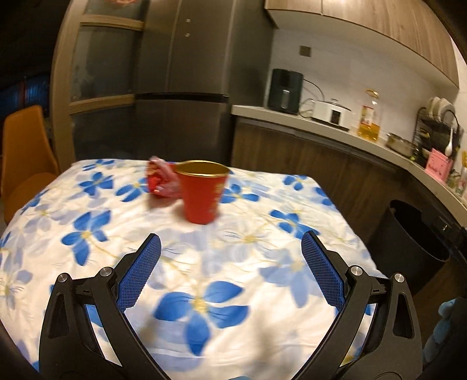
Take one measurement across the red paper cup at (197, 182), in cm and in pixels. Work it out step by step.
Real size ≈ 9.7 cm
Edge pixels: (187, 219), (204, 160)
Apparent size = √((204 - 187)² + (219 - 160)²) = 61 px
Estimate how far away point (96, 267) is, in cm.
15.8
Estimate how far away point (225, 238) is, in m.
0.250
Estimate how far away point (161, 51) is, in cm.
76.3
